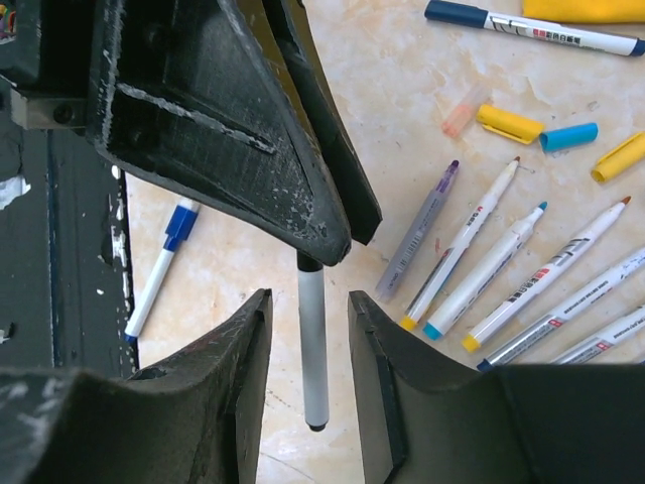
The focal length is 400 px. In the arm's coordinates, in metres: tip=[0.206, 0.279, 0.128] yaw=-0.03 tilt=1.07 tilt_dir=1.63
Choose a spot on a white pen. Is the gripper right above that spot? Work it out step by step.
White pen: pixel (312, 343)
Spot straight below the gripper: (312, 298)
Offset right in the image: about 0.001 m
Offset up in the image: about -0.016 m
Image right, in the arm's axes = (cos(yaw), sin(yaw)) = (cos(-0.03), sin(-0.03)) = (1.000, -0.030)
Image up, in the arm's axes = (-sin(yaw), cos(yaw)) = (0.030, 1.000)
Move = offset right * image right + offset up * image up = 0.001 * (1.000, -0.030) + (-0.016) * (0.030, 1.000) = (0.001, -0.016) m
New position = tip + move = (0.206, 0.279) + (0.001, -0.016) = (0.207, 0.263) m
Distance to move = sqrt(0.001^2 + (-0.016)^2) = 0.016 m
Lined up (within 0.02 m)? 0.016 < 0.02, so yes
